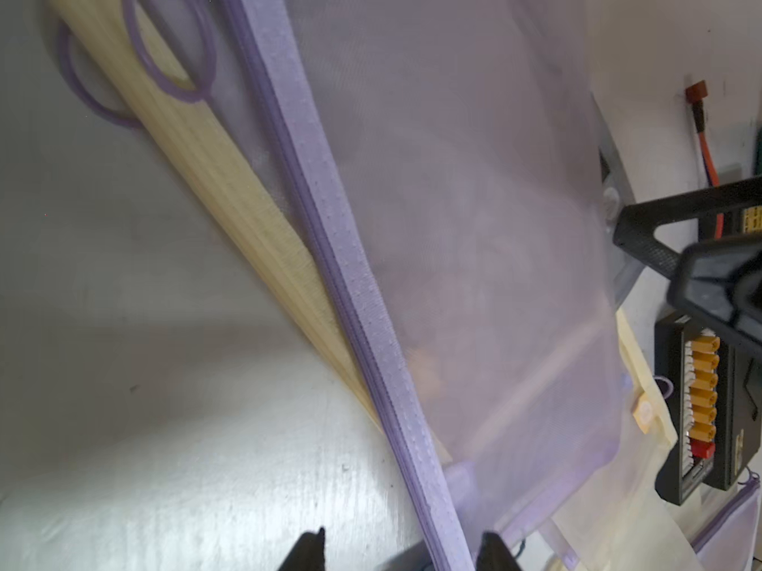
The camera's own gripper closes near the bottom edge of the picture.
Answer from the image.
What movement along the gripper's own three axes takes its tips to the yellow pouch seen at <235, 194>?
Left by 2.0 inches, up by 2.9 inches, forward by 2.3 inches.
